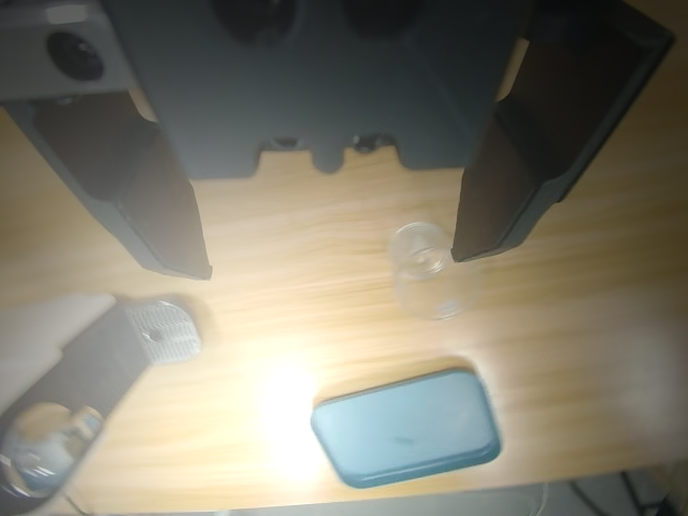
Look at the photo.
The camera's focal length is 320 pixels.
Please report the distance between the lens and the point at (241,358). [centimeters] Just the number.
41.8
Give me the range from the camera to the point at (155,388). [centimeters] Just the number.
44.2
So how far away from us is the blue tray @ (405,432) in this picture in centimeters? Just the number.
44.4
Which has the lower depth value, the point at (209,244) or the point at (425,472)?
point at (209,244)
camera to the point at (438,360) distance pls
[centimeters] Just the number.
40.4
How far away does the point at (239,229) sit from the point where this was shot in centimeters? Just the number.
35.7
